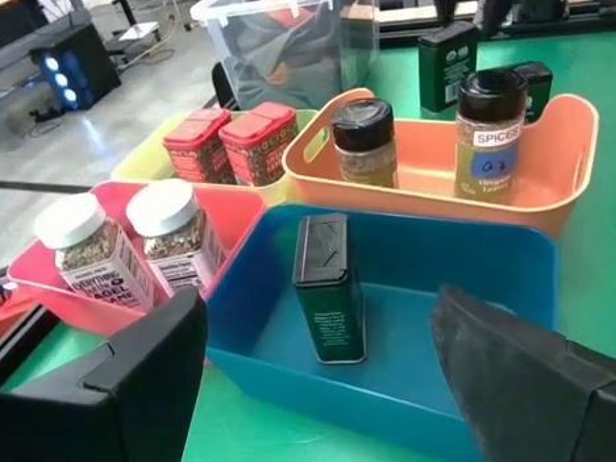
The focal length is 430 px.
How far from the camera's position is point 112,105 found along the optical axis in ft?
10.739

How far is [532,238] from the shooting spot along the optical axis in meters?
0.254

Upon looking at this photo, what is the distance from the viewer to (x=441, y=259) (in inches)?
11.47

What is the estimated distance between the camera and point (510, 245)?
0.868 ft

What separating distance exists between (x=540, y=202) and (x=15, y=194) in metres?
2.895

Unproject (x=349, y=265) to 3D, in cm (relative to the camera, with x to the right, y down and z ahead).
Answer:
(2.3, 1.9, 24.3)

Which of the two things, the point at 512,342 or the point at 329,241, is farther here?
the point at 329,241

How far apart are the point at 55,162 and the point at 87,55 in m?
1.141

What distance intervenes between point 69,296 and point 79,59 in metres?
3.614

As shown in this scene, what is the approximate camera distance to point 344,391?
0.684 ft

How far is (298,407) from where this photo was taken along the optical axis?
0.853 feet

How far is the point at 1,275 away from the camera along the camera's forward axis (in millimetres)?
1118

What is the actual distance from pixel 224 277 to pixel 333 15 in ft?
1.061

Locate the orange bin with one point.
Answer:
(433,191)

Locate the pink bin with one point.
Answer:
[51, 277]

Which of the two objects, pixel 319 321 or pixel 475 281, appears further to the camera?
pixel 475 281

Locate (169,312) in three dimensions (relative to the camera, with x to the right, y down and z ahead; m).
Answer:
(-0.029, 0.017, 0.086)

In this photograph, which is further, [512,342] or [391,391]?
[391,391]

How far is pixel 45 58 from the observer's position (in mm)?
3113
